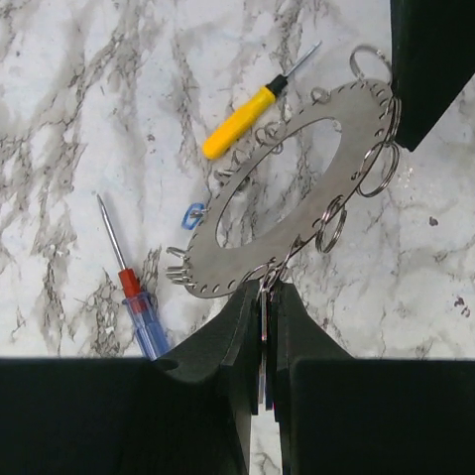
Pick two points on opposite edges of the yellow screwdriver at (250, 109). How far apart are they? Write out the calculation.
Physical size: about 15.4 cm
Edges: (205, 155), (320, 40)
Size in pixels = sqrt((320 - 205)^2 + (155 - 40)^2) = 163 px
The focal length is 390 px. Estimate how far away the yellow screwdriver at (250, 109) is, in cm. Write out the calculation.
Depth = focal length * physical size / size in pixels = 390 * 15.4 / 163 = 36.8 cm
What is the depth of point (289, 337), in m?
0.090
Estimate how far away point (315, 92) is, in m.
0.362
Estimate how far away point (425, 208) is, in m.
0.363
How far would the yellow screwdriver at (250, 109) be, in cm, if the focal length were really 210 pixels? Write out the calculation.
Depth = focal length * physical size / size in pixels = 210 * 15.4 / 163 = 19.8 cm
